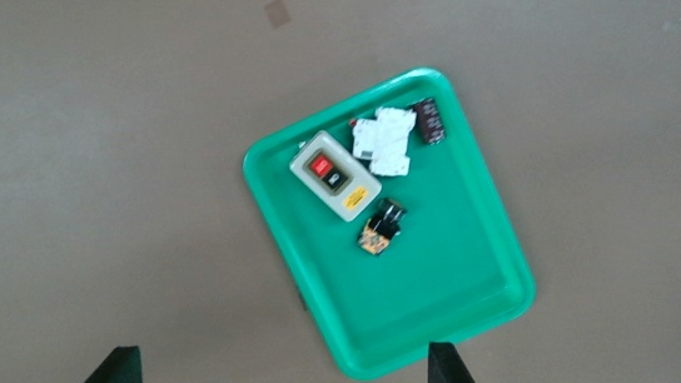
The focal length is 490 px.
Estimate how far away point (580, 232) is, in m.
0.608
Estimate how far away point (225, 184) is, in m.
0.602
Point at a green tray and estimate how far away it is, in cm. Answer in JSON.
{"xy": [452, 278], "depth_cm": 61.4}
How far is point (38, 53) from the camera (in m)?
0.582
